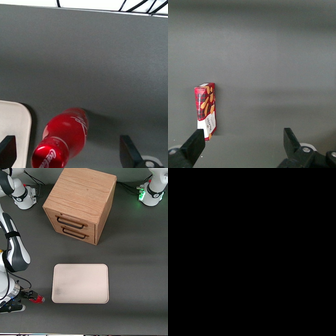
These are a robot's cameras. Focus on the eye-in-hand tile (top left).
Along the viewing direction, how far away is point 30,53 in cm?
Looks like 32.5 centimetres.
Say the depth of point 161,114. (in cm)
Somewhere near 31.1 centimetres.
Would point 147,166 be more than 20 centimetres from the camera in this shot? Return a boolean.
False
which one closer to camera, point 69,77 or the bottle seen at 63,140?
The bottle seen at 63,140 is in front.
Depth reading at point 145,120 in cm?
Depth: 31.1 centimetres.
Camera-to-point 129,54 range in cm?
The depth is 31.8 centimetres.
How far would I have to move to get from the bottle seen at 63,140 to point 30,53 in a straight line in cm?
The distance is about 21.3 centimetres.
